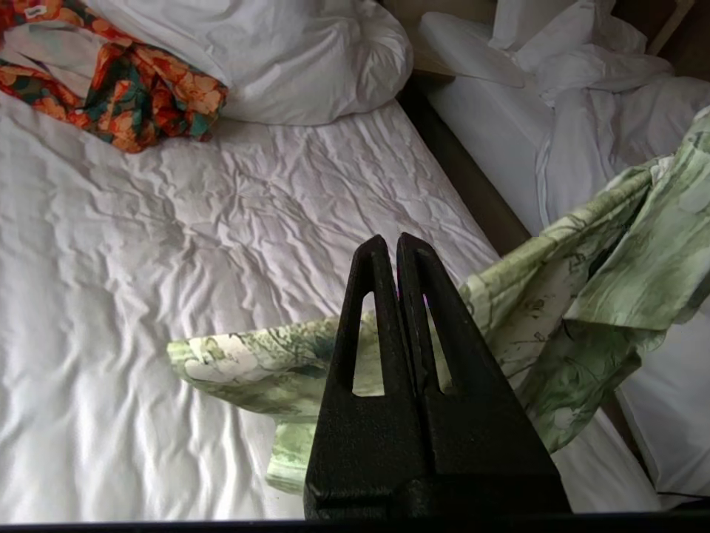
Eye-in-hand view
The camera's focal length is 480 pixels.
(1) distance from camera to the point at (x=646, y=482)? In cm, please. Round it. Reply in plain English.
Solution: From where the picture was taken, the point at (x=646, y=482) is about 83 centimeters away.
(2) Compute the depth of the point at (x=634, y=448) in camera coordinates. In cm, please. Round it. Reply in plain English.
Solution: In this image, the depth of the point at (x=634, y=448) is roughly 137 centimeters.
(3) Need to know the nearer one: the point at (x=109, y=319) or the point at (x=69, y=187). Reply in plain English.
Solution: Measured from the camera, the closer of the point at (x=109, y=319) and the point at (x=69, y=187) is the point at (x=109, y=319).
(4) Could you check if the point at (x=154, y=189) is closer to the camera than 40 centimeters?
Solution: no
